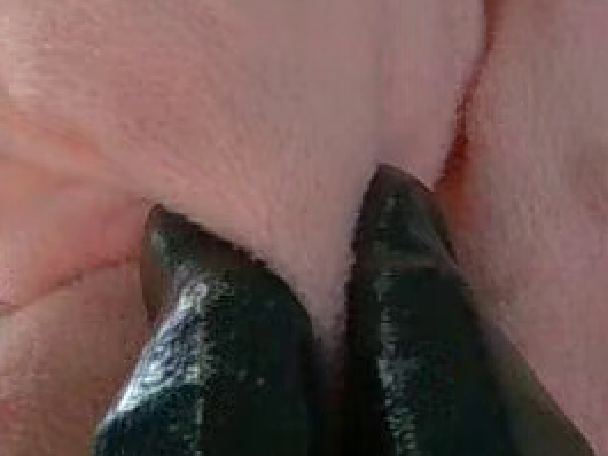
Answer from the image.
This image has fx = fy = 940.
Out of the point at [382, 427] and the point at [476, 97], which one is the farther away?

The point at [476, 97].

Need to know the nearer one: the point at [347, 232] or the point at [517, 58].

The point at [347, 232].

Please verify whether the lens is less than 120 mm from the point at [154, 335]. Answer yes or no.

Yes.

